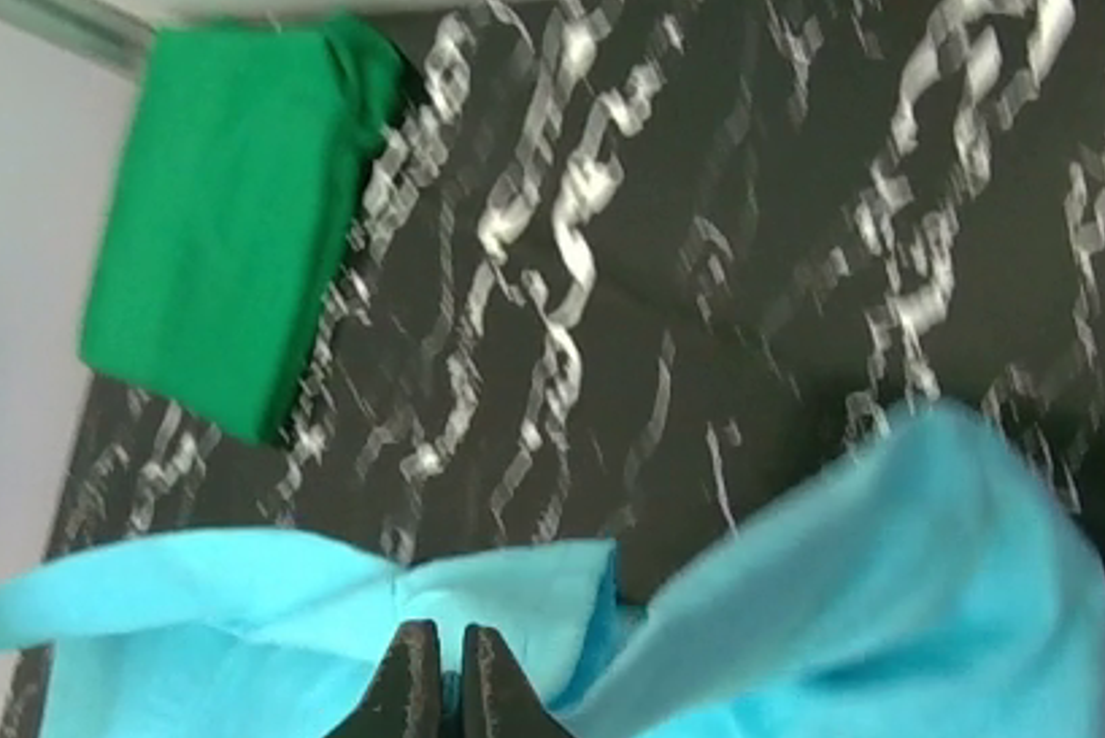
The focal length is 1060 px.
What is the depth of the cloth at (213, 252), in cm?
54.0
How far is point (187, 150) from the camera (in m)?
0.581
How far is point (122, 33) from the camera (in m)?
0.666
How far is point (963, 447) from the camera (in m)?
0.265
